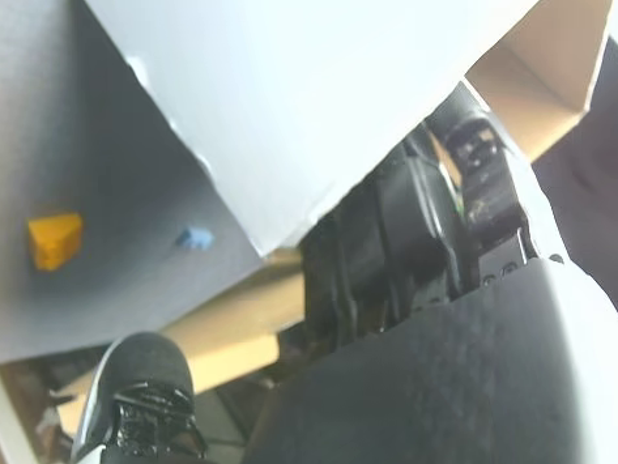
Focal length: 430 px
### How far does the camera sit from pixel (305, 141)?
That's 135 mm.

### how far away is pixel (305, 141) from pixel (127, 188)
Close to 237 mm.

### what's the real distance pixel (342, 50) to pixel (386, 11)
They're about 16 mm apart.

### Is pixel (13, 85) more distant from the camera than 100 mm?
yes

### How far is pixel (342, 50) from me, looking through this camera?
I'd estimate 130 mm.

### Could you estimate how far pixel (127, 188) is from the camera?
333 mm, roughly.

### Depth order question: does pixel (386, 11) come after pixel (118, 8) going away from the camera?
no

### How far is pixel (150, 15) from me, looking through this camera?
It's 175 mm away.

